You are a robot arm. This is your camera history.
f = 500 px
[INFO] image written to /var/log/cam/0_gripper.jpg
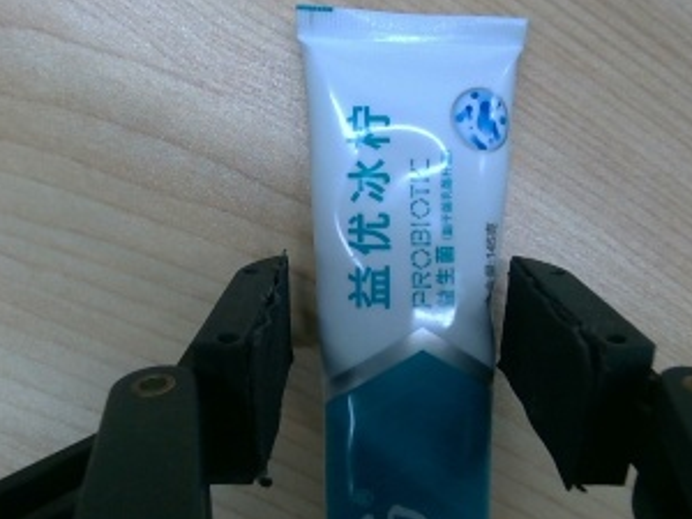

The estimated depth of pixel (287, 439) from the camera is 11.5cm.
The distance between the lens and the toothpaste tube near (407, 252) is 9.4cm.
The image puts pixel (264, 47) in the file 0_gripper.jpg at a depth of 10.7cm.
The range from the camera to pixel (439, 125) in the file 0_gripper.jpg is 9.5cm.
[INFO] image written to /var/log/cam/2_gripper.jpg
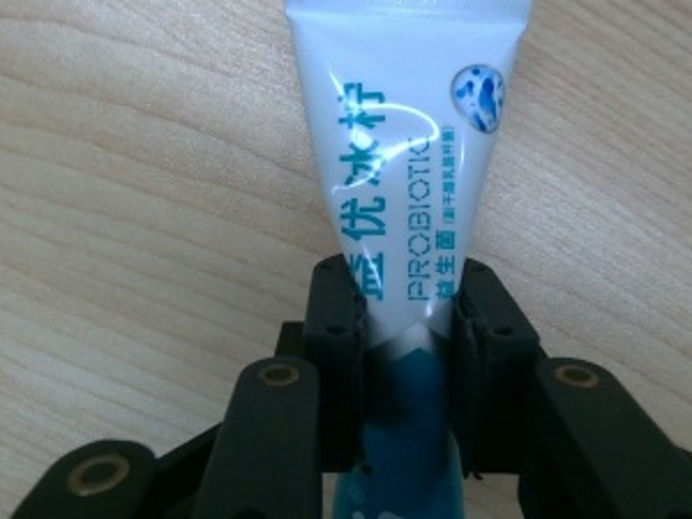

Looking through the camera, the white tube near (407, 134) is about 8.0cm away.
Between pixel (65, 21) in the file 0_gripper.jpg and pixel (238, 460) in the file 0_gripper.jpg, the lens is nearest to pixel (238, 460) in the file 0_gripper.jpg.
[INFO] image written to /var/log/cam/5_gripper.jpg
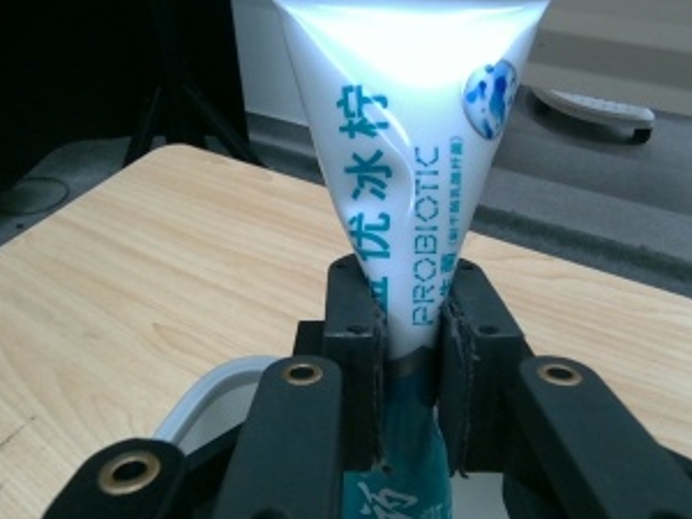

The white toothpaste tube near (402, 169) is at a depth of 8.0cm.
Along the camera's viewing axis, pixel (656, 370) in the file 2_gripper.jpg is 11.4cm out.
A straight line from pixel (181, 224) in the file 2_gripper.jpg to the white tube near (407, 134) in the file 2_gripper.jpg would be 6.0cm long.
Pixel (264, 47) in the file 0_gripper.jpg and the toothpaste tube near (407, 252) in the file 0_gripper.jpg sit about 5.4cm from each other.
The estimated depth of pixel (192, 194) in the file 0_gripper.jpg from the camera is 11.0cm.
